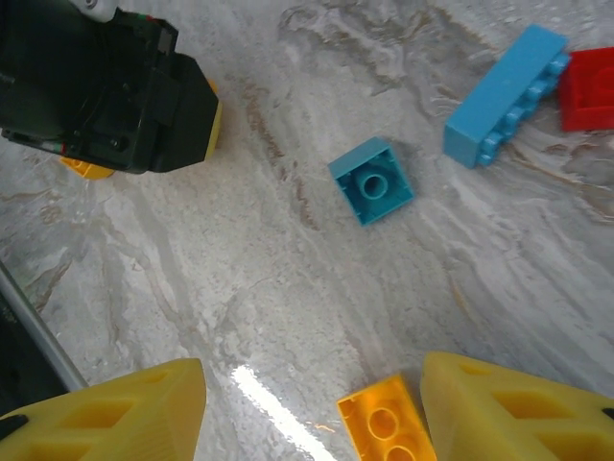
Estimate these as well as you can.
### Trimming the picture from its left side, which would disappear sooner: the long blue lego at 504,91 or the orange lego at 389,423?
The orange lego.

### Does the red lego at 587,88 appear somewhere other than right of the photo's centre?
No.

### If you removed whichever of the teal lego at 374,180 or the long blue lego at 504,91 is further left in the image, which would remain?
The long blue lego.

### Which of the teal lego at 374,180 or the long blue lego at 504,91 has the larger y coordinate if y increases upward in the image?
The long blue lego.

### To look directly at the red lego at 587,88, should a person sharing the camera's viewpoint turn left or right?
Right.

